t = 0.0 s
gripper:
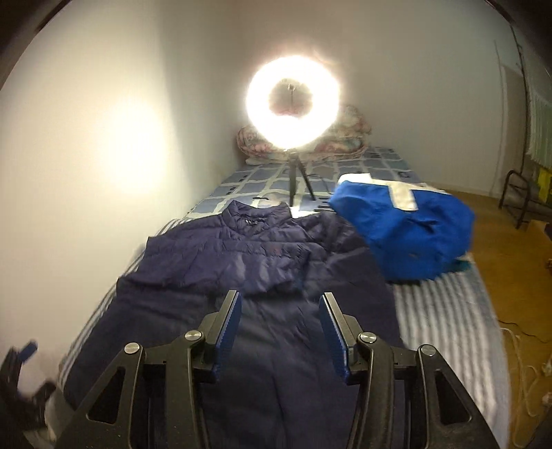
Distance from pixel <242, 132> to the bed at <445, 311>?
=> 1235 mm.
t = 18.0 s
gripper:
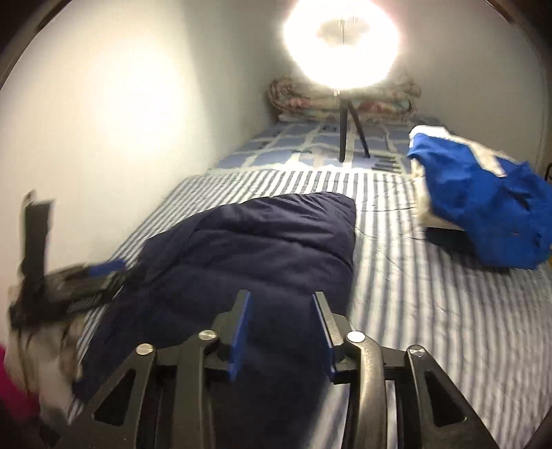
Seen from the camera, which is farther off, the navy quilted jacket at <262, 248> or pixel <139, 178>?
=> Pixel <139, 178>.
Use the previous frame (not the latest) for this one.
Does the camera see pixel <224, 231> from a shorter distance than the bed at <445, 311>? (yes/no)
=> No.
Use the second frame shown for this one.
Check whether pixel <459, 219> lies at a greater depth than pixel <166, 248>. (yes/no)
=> No.
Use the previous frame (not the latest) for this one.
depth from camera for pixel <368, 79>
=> 1080 mm.
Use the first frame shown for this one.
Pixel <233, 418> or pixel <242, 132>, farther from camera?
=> Pixel <242, 132>.
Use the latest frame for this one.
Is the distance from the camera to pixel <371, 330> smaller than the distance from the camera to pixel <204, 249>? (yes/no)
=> Yes.
